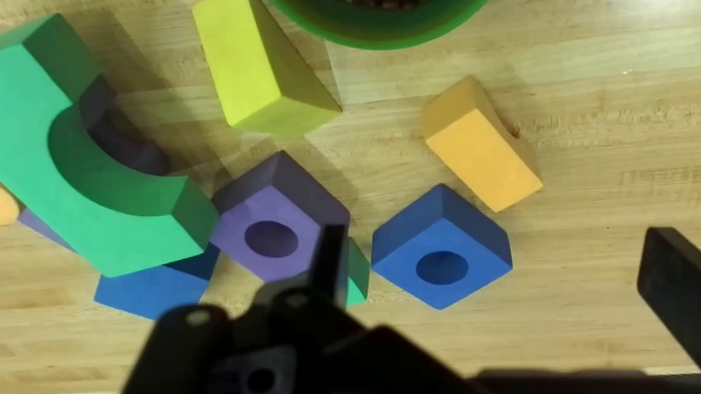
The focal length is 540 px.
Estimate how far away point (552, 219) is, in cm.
40.6
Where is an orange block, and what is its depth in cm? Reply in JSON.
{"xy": [492, 161], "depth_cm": 32.0}
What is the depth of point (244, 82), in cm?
29.1
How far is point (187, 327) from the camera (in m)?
0.101
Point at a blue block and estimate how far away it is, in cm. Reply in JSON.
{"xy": [440, 243], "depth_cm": 36.8}
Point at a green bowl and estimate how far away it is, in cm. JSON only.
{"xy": [368, 28], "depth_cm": 25.8}
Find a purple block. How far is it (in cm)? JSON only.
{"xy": [276, 206], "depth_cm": 35.5}
